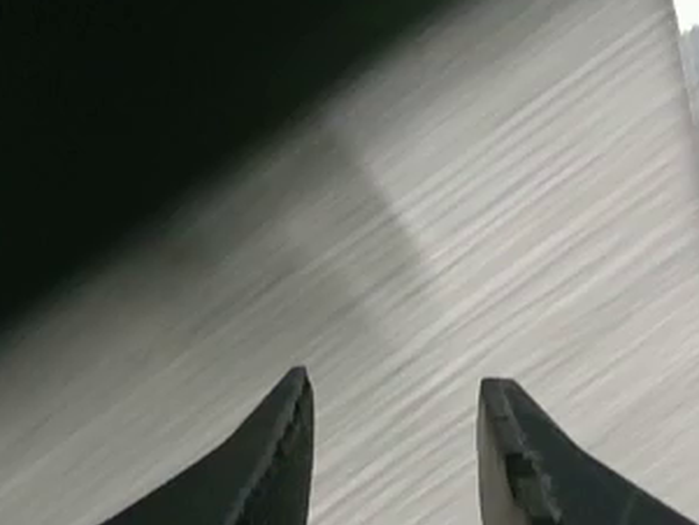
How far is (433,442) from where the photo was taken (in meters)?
0.194

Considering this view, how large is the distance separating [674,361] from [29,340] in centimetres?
13.5

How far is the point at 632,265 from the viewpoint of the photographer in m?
0.187

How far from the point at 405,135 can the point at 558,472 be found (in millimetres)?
81

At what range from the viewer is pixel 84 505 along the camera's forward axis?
17.8cm

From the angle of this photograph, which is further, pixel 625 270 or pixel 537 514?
pixel 625 270

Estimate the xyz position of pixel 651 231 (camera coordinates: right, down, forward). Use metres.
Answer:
(0.063, -0.006, 0.185)

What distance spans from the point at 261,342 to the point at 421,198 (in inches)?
1.58

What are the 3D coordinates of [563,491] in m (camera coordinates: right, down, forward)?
(0.022, 0.023, 0.090)

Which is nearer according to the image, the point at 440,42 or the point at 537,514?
the point at 537,514

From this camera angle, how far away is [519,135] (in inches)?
6.59

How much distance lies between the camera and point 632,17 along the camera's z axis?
0.163 m

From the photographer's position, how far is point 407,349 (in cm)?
18.2

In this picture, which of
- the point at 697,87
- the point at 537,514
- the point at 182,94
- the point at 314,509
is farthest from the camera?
the point at 314,509

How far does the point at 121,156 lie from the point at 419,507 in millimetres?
101

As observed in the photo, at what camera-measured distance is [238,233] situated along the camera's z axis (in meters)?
0.162

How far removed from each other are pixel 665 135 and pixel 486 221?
0.040 meters

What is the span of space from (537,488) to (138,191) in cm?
9.0

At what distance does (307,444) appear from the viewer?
0.440ft

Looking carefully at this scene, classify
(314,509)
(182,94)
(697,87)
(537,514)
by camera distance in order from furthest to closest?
(314,509)
(697,87)
(182,94)
(537,514)

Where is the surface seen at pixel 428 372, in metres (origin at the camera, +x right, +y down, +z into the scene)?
(0.016, 0.023, 0.186)

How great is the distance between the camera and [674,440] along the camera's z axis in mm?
213

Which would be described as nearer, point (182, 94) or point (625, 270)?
point (182, 94)
